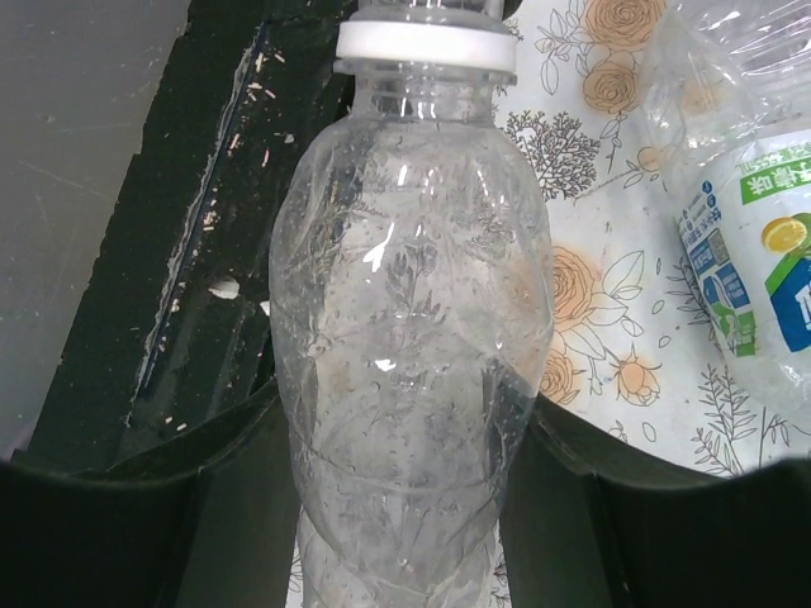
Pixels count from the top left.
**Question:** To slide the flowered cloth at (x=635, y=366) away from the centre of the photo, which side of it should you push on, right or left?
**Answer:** left

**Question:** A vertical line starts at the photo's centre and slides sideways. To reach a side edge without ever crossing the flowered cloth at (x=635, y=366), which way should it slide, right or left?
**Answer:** left

